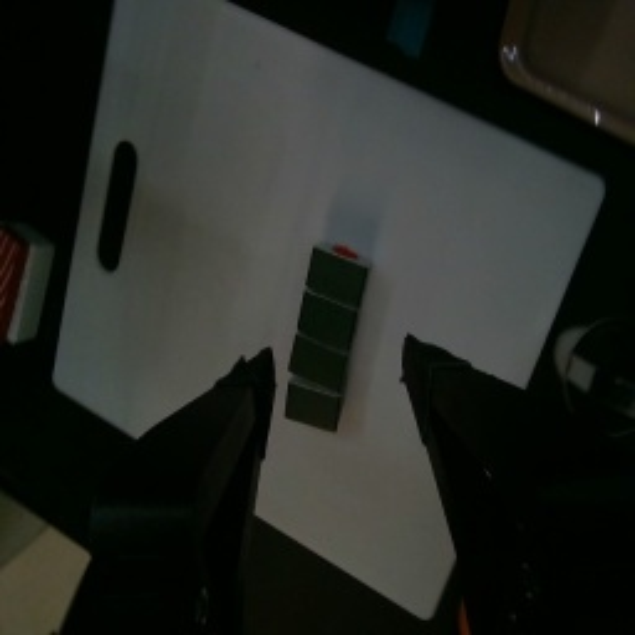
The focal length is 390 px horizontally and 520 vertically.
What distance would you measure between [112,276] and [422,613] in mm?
302

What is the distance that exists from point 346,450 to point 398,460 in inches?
1.46

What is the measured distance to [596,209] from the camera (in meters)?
0.232

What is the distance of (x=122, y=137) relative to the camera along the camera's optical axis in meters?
0.282

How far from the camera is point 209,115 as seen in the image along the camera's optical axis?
10.56 inches

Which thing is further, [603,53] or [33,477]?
[33,477]

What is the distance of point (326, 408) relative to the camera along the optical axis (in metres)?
0.245

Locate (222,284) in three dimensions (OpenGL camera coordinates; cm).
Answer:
(-7.1, 1.9, -28.2)

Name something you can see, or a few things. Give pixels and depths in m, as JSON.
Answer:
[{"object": "sushi roll", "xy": [323, 336], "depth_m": 0.240}]

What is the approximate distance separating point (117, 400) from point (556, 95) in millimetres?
347

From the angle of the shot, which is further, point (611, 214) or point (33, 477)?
point (33, 477)

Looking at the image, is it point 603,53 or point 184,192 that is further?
point 184,192

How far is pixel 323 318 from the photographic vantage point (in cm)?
23.9

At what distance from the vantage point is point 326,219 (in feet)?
0.861

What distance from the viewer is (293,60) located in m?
0.254

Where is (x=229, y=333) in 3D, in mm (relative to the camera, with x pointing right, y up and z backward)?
(-67, -8, -286)

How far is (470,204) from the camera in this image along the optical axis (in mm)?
245

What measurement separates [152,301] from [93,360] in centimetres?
6.8
